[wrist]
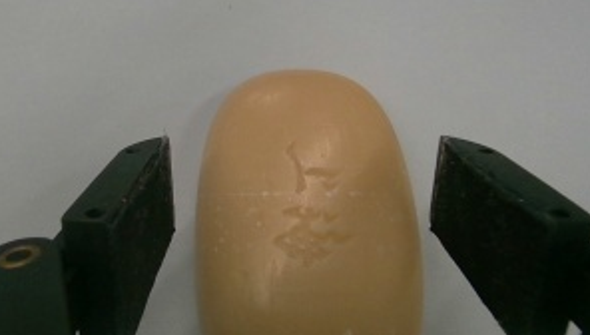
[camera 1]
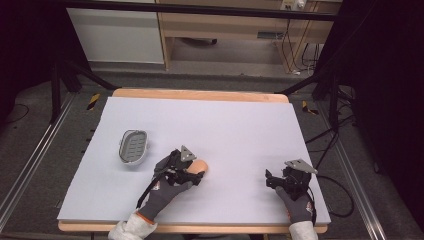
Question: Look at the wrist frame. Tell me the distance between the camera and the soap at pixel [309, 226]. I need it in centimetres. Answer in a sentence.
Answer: I'd estimate 8.9 cm.

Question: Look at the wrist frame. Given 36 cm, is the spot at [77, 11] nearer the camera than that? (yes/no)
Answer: yes

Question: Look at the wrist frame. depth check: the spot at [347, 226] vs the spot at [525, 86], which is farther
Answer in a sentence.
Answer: My answer is the spot at [525, 86].

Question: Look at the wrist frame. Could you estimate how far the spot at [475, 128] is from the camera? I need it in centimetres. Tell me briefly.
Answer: Maybe 14.8 cm.

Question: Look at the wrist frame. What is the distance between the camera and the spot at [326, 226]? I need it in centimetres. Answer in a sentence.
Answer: The camera is 9.0 cm from the spot at [326, 226].

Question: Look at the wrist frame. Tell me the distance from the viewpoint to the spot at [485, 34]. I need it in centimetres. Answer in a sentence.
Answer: It's roughly 16.4 cm from the lens.

